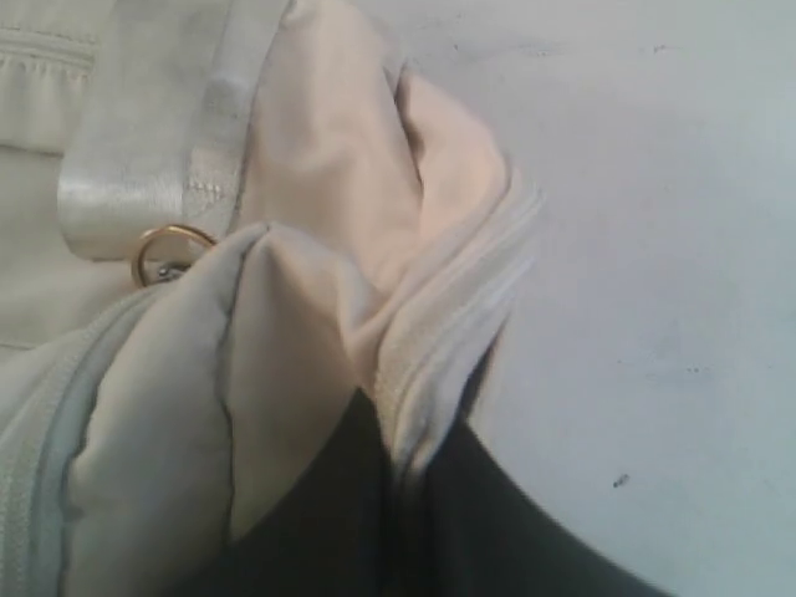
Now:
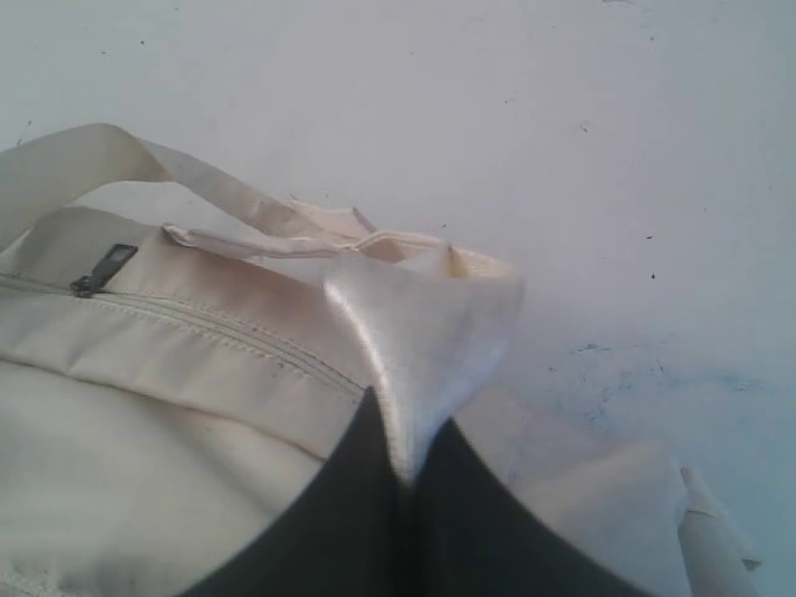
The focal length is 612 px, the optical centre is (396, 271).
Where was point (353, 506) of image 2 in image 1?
on the gripper
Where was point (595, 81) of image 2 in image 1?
out of view
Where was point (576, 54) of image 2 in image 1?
out of view
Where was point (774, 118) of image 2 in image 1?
out of view
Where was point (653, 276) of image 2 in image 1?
out of view
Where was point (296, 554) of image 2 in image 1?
on the gripper
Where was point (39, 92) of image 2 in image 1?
out of view
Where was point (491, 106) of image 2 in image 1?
out of view
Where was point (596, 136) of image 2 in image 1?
out of view
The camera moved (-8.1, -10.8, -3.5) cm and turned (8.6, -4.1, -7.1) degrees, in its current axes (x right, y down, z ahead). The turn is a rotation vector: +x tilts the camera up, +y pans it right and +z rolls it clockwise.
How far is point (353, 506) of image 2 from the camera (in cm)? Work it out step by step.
Same point in image 1: it moves with the camera, so can't triangulate
Estimated depth ≈ 7.8 cm
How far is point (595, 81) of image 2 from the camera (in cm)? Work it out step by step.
Same point in image 1: out of view, so can't triangulate
Estimated depth ≈ 37.7 cm
